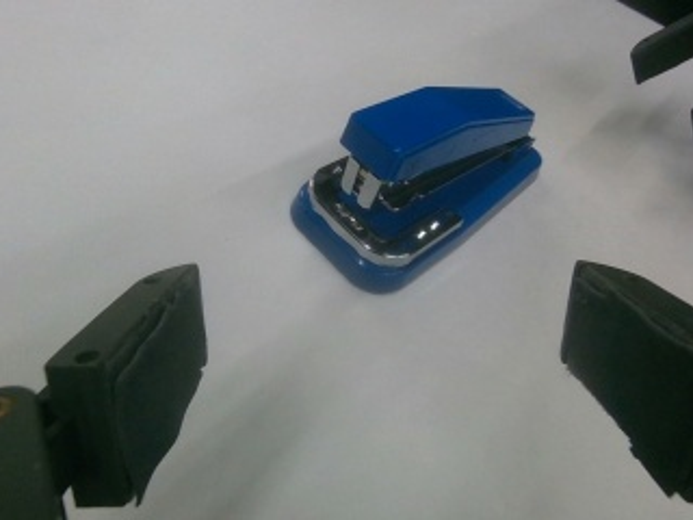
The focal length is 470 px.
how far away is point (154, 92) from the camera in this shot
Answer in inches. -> The camera is 8.5 in from point (154, 92).
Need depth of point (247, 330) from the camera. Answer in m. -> Roughly 0.157 m from the viewpoint.
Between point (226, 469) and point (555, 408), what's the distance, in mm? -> Roughly 115 mm in a straight line.
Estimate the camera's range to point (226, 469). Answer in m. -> Close to 0.130 m.
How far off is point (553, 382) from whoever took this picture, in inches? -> Estimated at 6.9 in.
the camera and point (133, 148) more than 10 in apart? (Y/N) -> N
